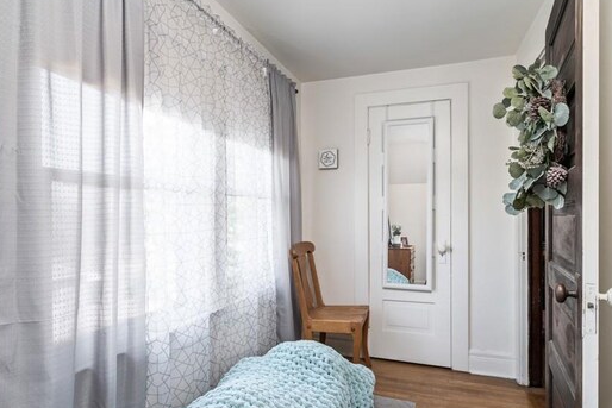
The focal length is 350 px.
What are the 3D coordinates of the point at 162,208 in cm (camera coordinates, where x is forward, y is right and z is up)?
(157, -63, -2)

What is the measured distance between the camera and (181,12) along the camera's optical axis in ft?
5.68

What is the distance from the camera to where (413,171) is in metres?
2.87

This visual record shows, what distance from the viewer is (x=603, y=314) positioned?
3.93 ft

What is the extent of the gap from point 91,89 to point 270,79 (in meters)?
1.45

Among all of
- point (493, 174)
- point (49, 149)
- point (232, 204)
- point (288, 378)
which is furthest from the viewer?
point (493, 174)

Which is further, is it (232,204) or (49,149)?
(232,204)

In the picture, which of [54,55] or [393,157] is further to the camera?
[393,157]

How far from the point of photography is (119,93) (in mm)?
1319

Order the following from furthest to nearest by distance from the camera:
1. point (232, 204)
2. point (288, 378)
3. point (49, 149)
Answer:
1. point (232, 204)
2. point (288, 378)
3. point (49, 149)

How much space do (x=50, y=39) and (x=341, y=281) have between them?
2528mm

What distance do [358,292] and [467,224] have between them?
1.05 metres

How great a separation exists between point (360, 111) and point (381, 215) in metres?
0.92

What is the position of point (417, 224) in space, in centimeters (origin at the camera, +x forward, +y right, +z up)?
(284, 92, -17)

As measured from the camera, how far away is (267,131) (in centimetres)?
247

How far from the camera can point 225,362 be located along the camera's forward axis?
6.48ft

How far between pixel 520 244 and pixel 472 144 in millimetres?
835

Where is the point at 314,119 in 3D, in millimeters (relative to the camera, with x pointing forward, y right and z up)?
(3206, 86, 762)

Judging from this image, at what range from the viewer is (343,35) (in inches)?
93.4

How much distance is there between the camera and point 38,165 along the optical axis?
1.05 metres

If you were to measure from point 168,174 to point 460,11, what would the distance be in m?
1.90

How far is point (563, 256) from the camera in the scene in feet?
4.12
